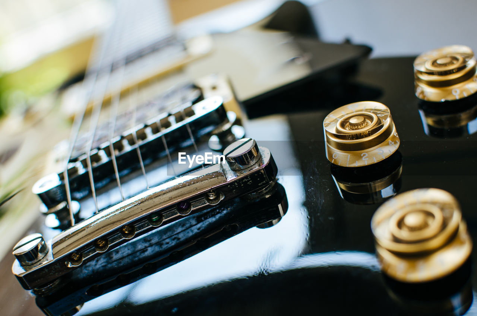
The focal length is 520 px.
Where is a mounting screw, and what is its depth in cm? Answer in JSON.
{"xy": [242, 154], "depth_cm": 18.9}
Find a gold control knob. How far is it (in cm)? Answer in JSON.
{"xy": [420, 236], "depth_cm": 14.0}
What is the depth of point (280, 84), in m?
0.268
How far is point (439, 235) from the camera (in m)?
0.139
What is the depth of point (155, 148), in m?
0.250
